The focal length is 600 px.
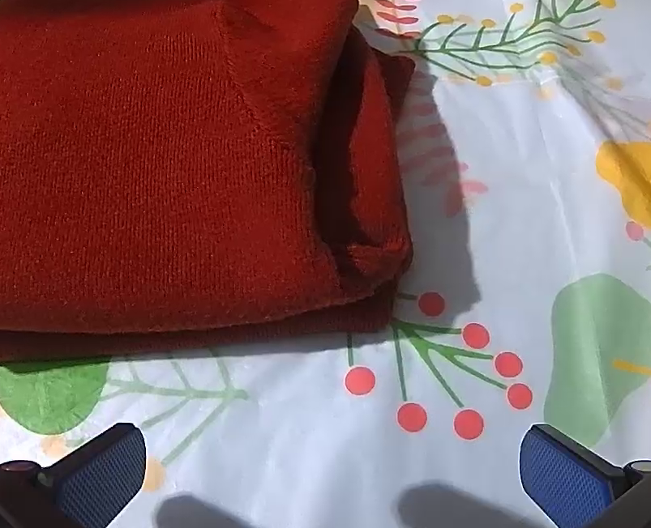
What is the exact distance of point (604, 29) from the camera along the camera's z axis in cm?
35.8

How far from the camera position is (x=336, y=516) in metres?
0.204

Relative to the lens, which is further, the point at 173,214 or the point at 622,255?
the point at 622,255

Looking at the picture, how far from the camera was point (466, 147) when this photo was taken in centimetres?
29.9

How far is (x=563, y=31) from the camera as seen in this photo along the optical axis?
35.1cm

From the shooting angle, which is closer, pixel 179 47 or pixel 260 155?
pixel 260 155

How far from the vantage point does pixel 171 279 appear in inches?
8.48

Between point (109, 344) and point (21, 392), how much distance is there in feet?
0.150

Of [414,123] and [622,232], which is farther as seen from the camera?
[414,123]

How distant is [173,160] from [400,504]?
0.524 feet

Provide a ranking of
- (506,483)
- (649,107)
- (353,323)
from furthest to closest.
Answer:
(649,107) > (353,323) > (506,483)

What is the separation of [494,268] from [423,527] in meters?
0.117

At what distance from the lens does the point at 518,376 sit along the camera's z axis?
0.232 metres

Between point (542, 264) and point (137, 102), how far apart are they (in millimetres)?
195

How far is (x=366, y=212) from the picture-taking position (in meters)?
0.234

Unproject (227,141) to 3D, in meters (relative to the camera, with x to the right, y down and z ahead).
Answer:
(-0.039, -0.050, 0.238)

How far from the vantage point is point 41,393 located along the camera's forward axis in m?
0.231

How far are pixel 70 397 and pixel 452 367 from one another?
15.7 centimetres

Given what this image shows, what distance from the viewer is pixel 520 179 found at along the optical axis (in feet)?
0.945

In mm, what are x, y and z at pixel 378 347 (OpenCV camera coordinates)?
(21, 33, 240)

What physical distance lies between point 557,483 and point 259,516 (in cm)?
12.9

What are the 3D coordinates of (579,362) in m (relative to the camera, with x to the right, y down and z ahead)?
(0.105, 0.040, 0.233)

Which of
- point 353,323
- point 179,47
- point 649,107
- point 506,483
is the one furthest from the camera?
point 649,107
